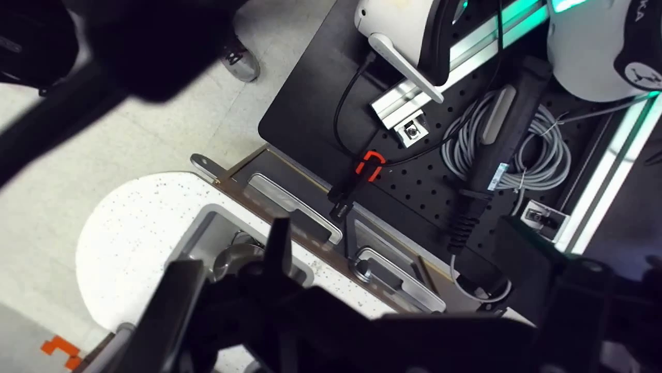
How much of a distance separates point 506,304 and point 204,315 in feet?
1.795

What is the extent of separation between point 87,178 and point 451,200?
132.0cm

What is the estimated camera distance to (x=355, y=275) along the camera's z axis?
2.524ft

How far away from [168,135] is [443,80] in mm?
1092

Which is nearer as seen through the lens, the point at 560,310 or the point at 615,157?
the point at 560,310

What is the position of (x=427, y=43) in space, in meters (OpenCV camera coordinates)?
(0.104, -0.155, 0.408)

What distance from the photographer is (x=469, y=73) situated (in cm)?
50.4

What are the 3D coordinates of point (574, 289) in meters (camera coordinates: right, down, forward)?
(0.063, 0.027, 0.099)

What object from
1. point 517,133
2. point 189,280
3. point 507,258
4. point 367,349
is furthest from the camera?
point 517,133

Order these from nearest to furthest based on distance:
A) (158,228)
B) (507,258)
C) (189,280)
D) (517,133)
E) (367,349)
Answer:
(367,349) < (189,280) < (507,258) < (517,133) < (158,228)

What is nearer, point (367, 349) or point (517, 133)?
point (367, 349)

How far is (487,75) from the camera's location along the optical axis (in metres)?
0.504

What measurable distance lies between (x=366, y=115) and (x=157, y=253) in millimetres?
496

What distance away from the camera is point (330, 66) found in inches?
19.99

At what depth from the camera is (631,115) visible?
483 millimetres

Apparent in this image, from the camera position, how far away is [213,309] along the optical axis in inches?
4.27

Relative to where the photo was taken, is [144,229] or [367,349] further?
[144,229]

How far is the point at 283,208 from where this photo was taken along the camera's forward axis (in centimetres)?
84.7

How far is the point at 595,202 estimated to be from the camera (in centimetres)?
49.5

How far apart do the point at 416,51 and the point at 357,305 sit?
0.511 metres

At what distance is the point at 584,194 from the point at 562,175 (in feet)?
0.113

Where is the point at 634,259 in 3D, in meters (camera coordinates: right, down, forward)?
(0.468, 0.111, 0.585)

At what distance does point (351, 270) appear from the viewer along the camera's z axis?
30.63 inches
